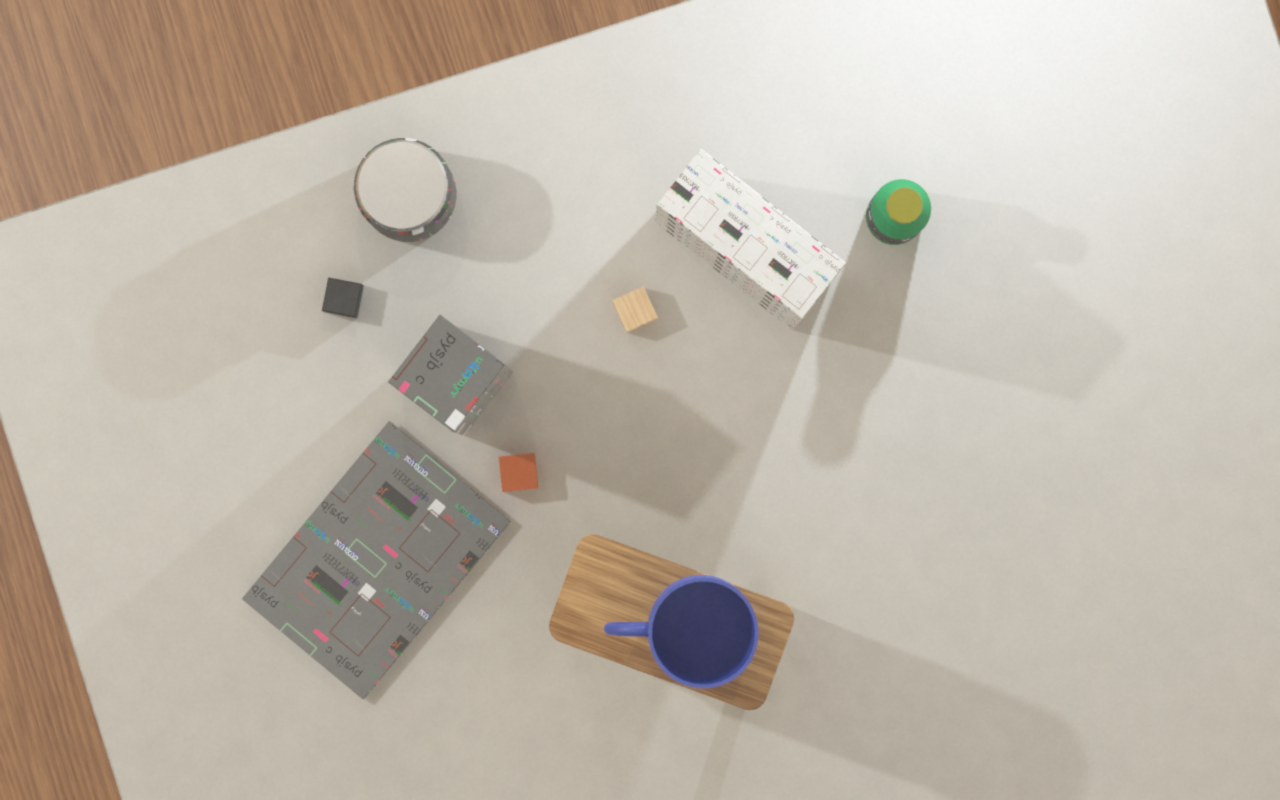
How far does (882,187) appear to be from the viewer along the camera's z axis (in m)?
3.46

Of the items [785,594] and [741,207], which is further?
[785,594]

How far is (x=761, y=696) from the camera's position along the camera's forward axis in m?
3.40

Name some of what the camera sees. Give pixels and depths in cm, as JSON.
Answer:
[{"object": "book", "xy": [376, 560], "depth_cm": 353.7}]

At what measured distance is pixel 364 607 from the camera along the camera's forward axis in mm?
3536

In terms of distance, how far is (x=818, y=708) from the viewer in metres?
3.55

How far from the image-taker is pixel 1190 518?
3552 mm

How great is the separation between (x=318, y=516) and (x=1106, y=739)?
0.72 meters

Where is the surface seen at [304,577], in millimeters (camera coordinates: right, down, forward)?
(-295, 156, 3536)

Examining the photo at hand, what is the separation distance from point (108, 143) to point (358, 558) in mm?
914

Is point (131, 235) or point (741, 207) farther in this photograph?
point (131, 235)

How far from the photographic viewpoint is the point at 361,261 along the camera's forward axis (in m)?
3.56

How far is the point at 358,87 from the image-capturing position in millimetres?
4289

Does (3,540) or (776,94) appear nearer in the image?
(776,94)

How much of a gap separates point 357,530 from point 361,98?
870mm

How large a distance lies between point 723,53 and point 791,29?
0.06 metres

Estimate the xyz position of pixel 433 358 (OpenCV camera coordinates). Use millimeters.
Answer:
(-171, -34, 3336)

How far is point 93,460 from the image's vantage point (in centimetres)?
355.3
